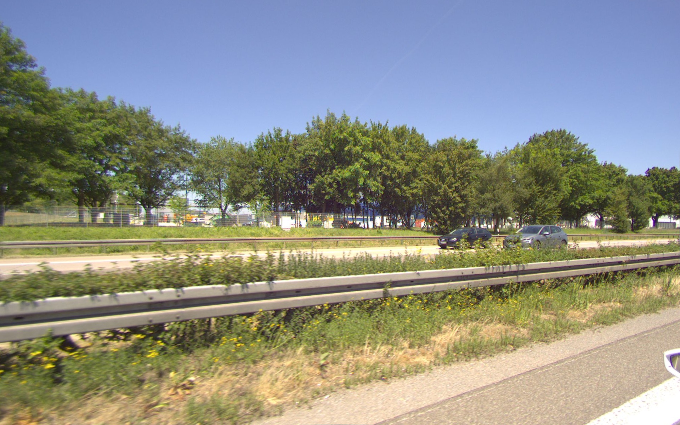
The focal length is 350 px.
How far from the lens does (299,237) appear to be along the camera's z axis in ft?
77.1

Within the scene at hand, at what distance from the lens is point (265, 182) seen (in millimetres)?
44742

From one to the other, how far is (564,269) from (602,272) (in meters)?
1.34

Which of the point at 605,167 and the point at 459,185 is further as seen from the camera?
the point at 605,167

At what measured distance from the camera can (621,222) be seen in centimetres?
5452

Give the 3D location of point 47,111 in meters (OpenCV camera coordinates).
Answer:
(-26.90, -9.07, 31.75)

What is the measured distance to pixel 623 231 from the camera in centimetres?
4784

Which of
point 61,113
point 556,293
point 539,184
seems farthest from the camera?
point 539,184

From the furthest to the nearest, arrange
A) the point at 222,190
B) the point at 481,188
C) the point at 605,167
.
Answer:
the point at 605,167 → the point at 222,190 → the point at 481,188

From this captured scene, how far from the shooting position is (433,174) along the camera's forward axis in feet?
120

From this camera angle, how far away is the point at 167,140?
1888 inches

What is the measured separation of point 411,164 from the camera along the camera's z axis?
43636mm

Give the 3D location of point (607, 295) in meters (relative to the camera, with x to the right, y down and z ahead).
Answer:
(4.87, 1.42, 6.41)

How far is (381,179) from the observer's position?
44365 mm

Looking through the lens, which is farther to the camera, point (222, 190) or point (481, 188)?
point (222, 190)

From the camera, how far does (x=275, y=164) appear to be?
43.2 meters

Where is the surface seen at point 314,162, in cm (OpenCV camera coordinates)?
(-335, -604, 4167)

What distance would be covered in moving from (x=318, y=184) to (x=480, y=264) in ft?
121

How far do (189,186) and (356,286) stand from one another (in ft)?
162

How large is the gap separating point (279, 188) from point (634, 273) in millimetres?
43590

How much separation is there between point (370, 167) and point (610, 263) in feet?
118

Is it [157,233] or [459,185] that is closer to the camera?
[157,233]

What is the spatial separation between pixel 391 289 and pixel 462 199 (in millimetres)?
33291
